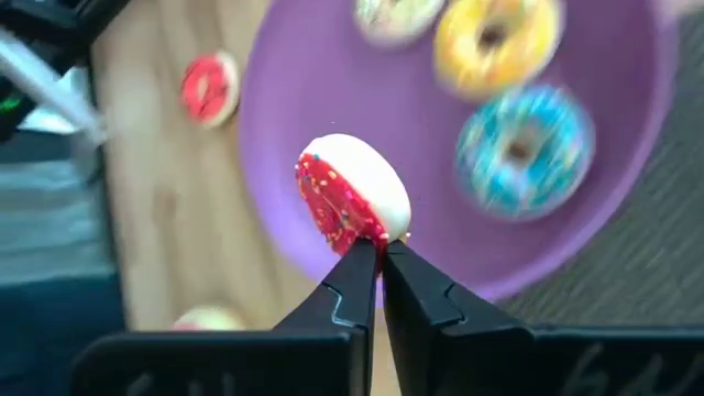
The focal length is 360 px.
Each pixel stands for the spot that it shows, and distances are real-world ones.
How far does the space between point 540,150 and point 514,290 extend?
53 millimetres

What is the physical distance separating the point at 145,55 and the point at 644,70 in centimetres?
34.1

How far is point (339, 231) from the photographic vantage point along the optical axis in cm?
11.0

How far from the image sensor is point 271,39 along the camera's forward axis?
199 mm

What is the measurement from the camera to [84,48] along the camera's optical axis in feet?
1.151

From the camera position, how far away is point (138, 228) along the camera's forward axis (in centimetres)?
31.2

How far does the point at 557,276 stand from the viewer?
0.144 m

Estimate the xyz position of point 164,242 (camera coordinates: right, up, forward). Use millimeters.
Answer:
(-152, -36, 290)

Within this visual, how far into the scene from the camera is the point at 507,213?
0.135 m

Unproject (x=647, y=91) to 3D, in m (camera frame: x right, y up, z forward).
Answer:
(0.100, 0.036, 0.120)

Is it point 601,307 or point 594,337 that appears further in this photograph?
point 601,307

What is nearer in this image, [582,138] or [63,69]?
[582,138]

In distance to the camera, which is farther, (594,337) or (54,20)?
(54,20)

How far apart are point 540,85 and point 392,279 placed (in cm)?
10.8

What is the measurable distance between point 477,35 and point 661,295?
11.9cm

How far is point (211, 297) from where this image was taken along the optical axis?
0.259 m

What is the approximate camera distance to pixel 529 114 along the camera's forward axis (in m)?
0.130

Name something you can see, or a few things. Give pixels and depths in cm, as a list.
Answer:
- yellow donut (496, 41): 14.2 cm
- blue donut (524, 149): 13.2 cm
- tiny red donut (351, 204): 10.0 cm
